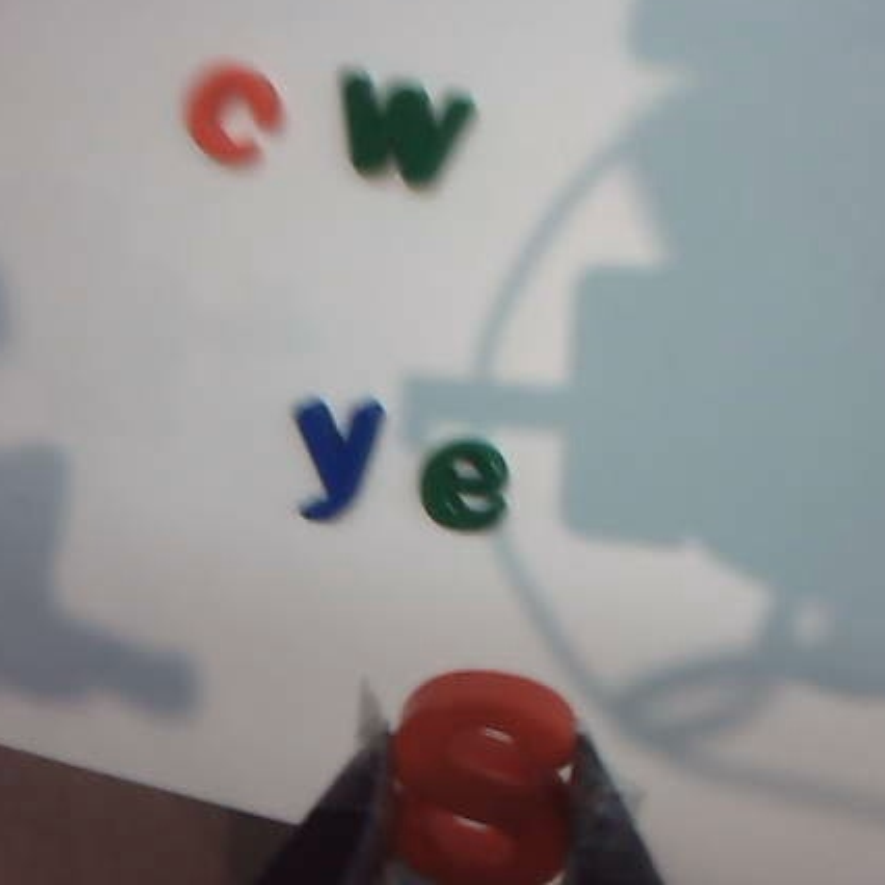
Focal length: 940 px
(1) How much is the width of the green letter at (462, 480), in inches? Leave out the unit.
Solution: 0.9
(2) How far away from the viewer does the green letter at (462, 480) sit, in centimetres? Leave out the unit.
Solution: 23.6
